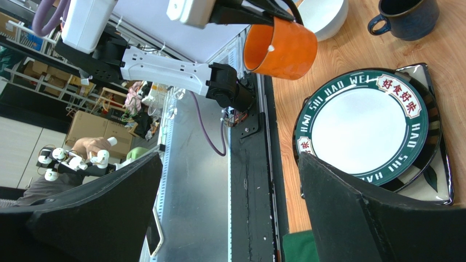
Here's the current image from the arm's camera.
Q1. How far does the TCP still need to travel forward to reach the level of the square plate near (437,185)?
A1. 5.3 cm

Q2. How far sideways must you move the gripper to be aligned with the square plate near (437,185)?
A2. right: 26.5 cm

